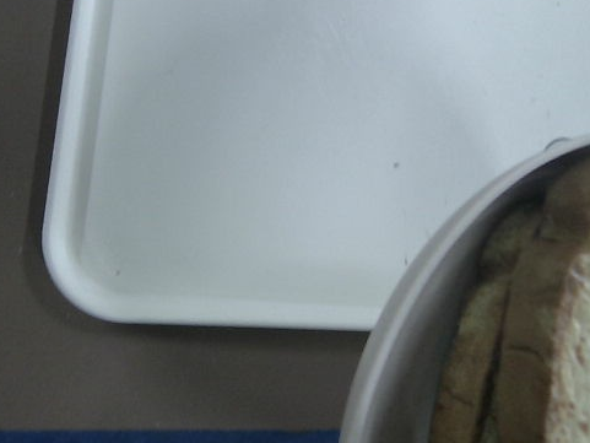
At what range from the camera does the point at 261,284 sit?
0.847ft

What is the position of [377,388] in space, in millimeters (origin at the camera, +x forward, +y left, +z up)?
(162, -23, -47)

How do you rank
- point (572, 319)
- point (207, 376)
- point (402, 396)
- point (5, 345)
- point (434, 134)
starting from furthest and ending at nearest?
point (434, 134), point (207, 376), point (5, 345), point (402, 396), point (572, 319)

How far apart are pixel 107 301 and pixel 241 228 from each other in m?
0.064

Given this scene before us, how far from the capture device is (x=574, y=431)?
0.439 ft

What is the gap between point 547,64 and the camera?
1.058 ft

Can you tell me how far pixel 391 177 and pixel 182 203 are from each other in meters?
0.105

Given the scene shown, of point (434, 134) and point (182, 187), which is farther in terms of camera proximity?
point (434, 134)

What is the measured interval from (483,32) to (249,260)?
180 mm

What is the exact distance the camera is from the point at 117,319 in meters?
0.235

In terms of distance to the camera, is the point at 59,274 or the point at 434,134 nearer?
the point at 59,274

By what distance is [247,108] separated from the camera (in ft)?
0.851

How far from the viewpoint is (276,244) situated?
10.31 inches

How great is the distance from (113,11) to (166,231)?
0.316 feet

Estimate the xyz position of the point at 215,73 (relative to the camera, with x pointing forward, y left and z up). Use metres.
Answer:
(0.255, 0.036, 0.067)

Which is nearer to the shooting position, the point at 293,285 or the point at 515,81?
the point at 293,285

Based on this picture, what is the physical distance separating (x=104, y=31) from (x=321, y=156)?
0.111m

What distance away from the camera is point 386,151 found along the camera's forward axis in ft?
0.931

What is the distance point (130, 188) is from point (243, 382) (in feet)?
0.323

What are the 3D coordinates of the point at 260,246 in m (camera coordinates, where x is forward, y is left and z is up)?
(0.259, 0.016, -0.011)

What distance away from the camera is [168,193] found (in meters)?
0.246

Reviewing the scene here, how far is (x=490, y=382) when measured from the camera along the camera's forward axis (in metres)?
0.146

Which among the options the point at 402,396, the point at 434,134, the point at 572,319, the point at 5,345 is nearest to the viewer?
the point at 572,319
